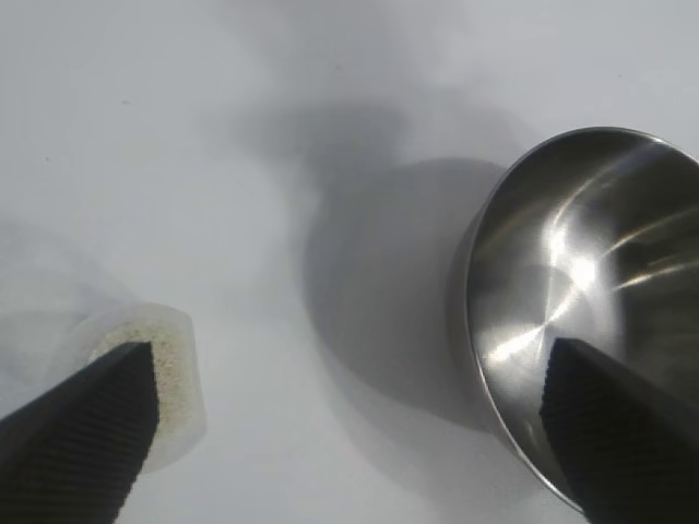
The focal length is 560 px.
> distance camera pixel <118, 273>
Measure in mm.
321 millimeters
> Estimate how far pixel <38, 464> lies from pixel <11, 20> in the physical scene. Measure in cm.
34.2 centimeters
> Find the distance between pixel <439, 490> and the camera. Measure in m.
0.345 meters
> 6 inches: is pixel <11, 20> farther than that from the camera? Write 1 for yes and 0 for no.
1
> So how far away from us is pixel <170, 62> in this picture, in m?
0.356 meters
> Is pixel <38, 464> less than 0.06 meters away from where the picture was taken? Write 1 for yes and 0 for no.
0
